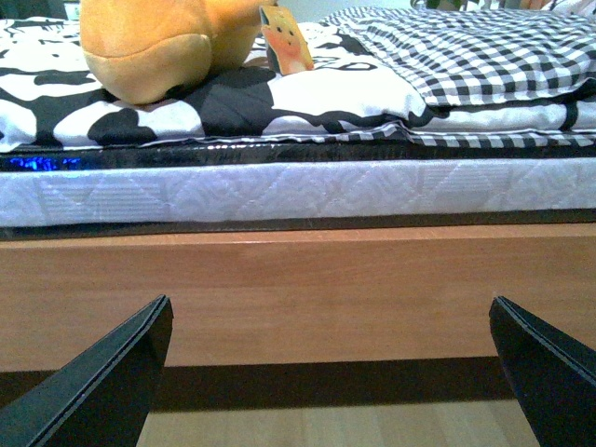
**Could you estimate how far the spot at x=191, y=220 is from the camera (metres)?**
Roughly 0.337 m from the viewpoint.

**Which is farther away in this picture, the spot at x=345, y=264 or the spot at x=498, y=316?**
I think the spot at x=345, y=264.

**Give the 3D distance separating the spot at x=498, y=316 and the spot at x=32, y=179. (Unit: metres)**
Approximately 0.351 m.

**How far does the camera sit from the spot at x=32, y=179 (metres)?**
Roughly 0.306 m.

**distance from camera to the spot at x=74, y=251 (metres)?**
About 0.321 m from the camera.

**what is distance of the spot at x=502, y=244 to the camera
(Unit: metres)**
The spot at x=502, y=244 sits about 0.345 m away.

**What's the range from the camera to the spot at x=577, y=393 (metres)?**
Roughly 0.072 m from the viewpoint.

**Using depth, how far is the spot at x=345, y=264 from the spot at x=191, y=220 (metres)?**
My estimate is 0.147 m.

